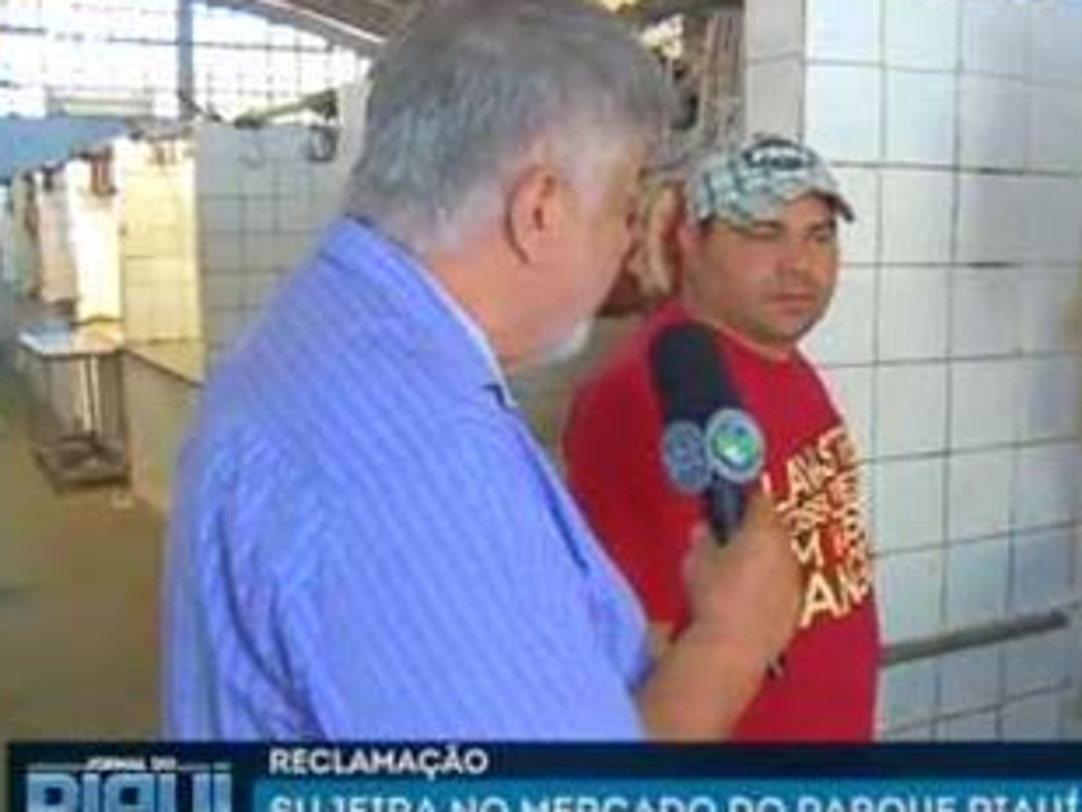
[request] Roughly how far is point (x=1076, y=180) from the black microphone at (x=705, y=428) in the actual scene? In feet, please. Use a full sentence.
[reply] Measured point to point, point (x=1076, y=180) and the black microphone at (x=705, y=428) are 1.2 ft apart.
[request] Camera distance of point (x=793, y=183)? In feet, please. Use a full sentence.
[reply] The distance from the camera to point (x=793, y=183) comes out to 5.3 ft.
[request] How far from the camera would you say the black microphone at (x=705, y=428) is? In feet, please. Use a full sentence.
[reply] The distance from the camera to the black microphone at (x=705, y=428) comes out to 5.3 ft.
